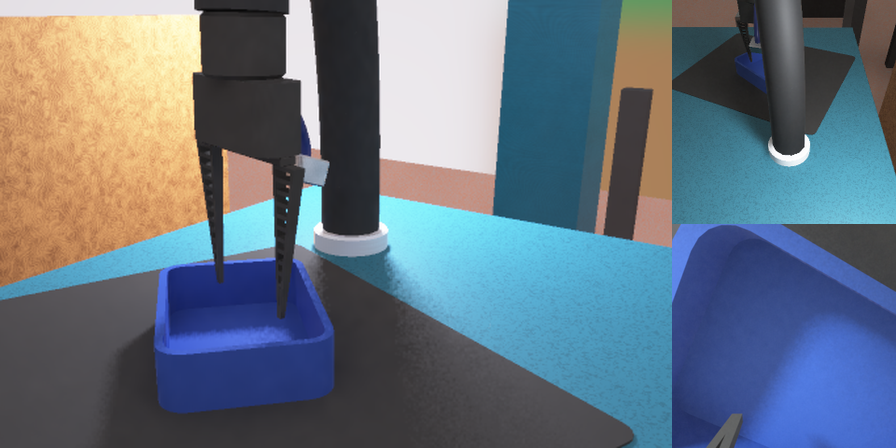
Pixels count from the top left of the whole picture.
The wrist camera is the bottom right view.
Q1. The tray near (789, 354): more than 6.5 centimeters from the lens or not?
A1. yes

Q2. Estimate depth: the point at (726, 384).
A2. 14.3 centimeters

Q3. Please identify which of the point at (770, 425) and the point at (890, 230) is nearest the camera.
A3. the point at (890, 230)

Q4. I'm checking: the point at (831, 339) further than 8 centimeters from the camera?
A4. yes

Q5. Distance from camera to the point at (809, 339): does it exceed 6.5 centimeters?
A5. yes

